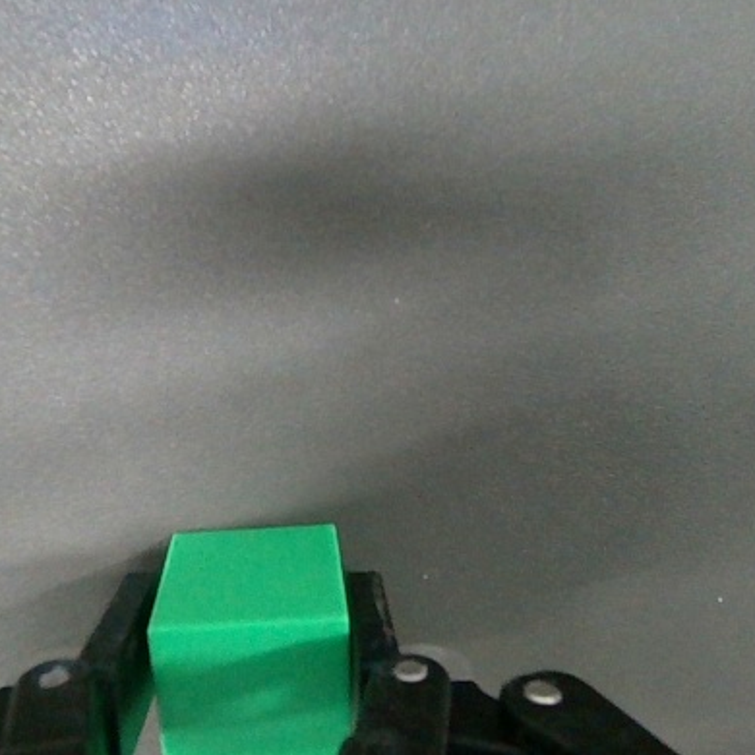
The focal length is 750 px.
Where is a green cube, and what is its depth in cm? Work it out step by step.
Location: (252, 657)
Edge pixels: (150, 665), (351, 650)
Size in pixels = sqrt((351 - 150)**2 + (665 - 650)**2) = 202 px
Actual size ~ 3.5 cm
Depth = focal length * actual size / size in pixels = 750 * 3.5 / 202 = 13.0 cm
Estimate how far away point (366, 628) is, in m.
0.134
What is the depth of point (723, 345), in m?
0.151
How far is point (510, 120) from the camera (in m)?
0.139
